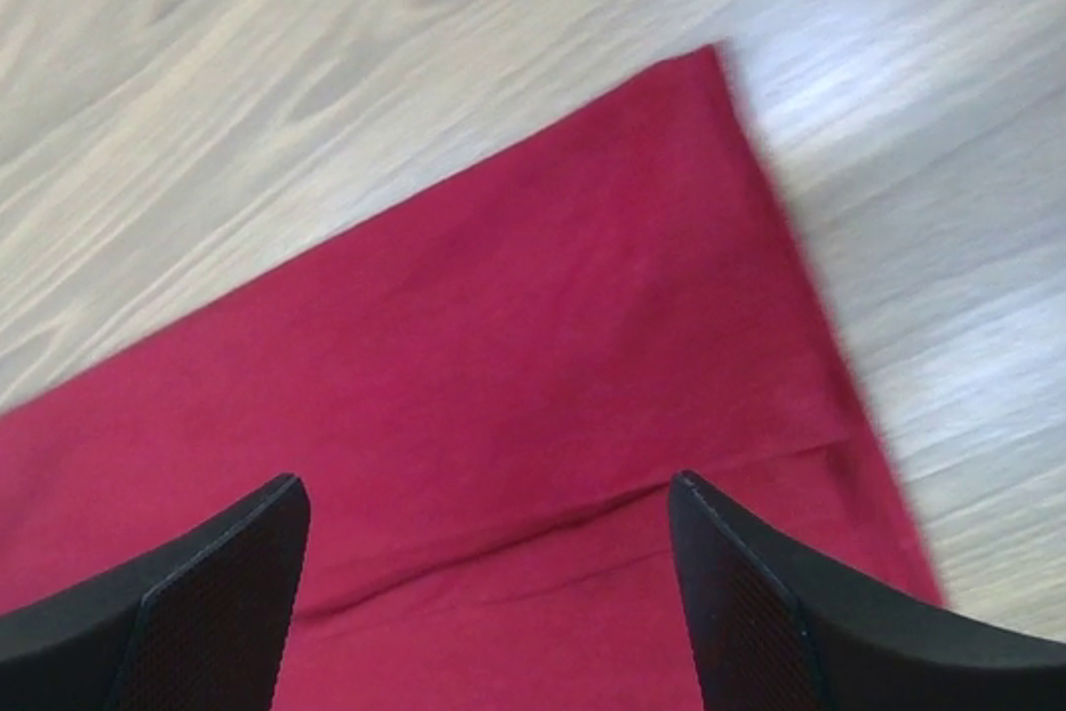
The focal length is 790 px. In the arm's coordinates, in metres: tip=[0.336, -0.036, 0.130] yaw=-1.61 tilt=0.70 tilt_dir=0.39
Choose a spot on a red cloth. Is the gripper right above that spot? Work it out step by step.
Red cloth: pixel (489, 371)
Going straight down, the gripper lands at: (608, 366)
Error right in the picture: about -0.041 m
Error up in the picture: about -0.004 m
Picture right, in the arm's axes = (cos(yaw), sin(yaw)) = (cos(-1.61), sin(-1.61)) = (-0.039, -0.999)
Picture up, in the arm's axes = (-sin(yaw), cos(yaw)) = (0.999, -0.039)
Move = error right * picture right + error up * picture up = -0.041 * (-0.039, -0.999) + (-0.004) * (0.999, -0.039) = (-0.002, 0.041) m
Goal = tip + move = (0.336, -0.036) + (-0.002, 0.041) = (0.334, 0.005) m
Length of the move = sqrt((-0.002)^2 + 0.041^2) = 0.041 m
Lined up (within 0.02 m)? 0.041 >= 0.02, so no
